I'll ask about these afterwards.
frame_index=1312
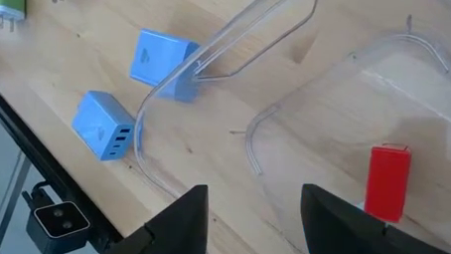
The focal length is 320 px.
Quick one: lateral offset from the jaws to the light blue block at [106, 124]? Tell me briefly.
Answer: From here, 124 mm to the left.
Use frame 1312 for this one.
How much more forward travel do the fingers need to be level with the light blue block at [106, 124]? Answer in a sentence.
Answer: The light blue block at [106, 124] is 193 mm ahead.
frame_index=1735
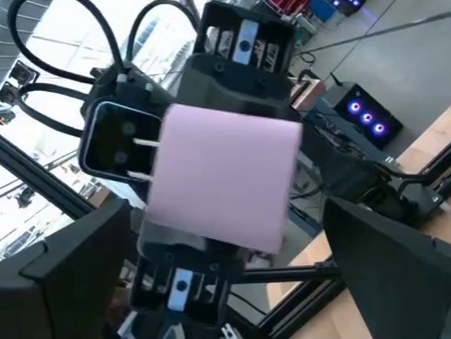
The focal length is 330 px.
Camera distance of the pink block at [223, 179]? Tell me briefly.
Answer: 102 mm from the camera.
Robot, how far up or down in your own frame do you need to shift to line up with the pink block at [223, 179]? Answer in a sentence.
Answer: Moving 13 mm up aligns it.
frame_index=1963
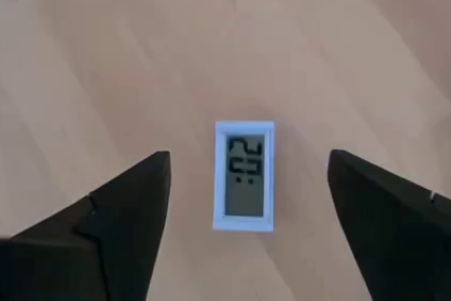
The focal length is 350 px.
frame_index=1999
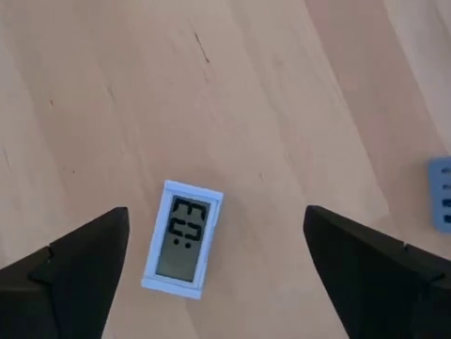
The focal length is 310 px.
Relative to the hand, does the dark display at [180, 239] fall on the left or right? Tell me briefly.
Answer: Confirmed: left.
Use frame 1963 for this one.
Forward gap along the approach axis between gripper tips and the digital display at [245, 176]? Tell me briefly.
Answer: About 79 mm along the axis.
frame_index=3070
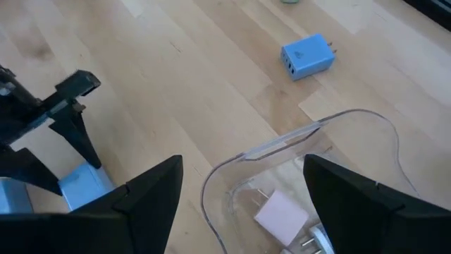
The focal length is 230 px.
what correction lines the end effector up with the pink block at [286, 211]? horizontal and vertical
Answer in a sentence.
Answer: Go 56 mm to the right and 116 mm down.
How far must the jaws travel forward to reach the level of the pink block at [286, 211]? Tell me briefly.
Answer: Estimated 101 mm.
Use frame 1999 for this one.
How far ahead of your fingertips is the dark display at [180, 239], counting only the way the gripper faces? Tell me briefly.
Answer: Approx. 56 mm.
